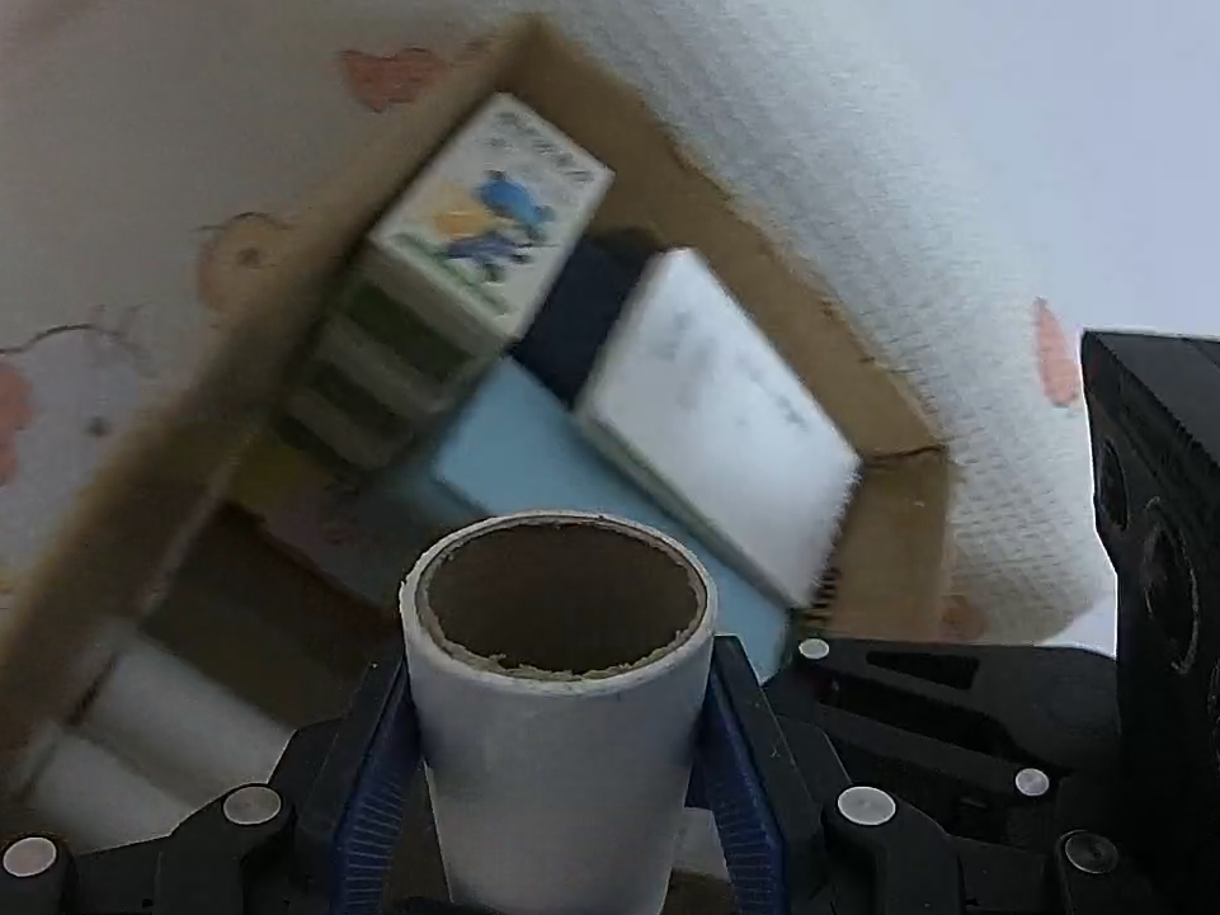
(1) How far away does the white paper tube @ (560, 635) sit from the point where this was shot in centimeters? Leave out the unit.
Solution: 12.7
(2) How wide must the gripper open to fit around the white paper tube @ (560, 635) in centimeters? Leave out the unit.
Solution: 3.9
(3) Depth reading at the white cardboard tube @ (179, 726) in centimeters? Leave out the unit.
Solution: 24.2
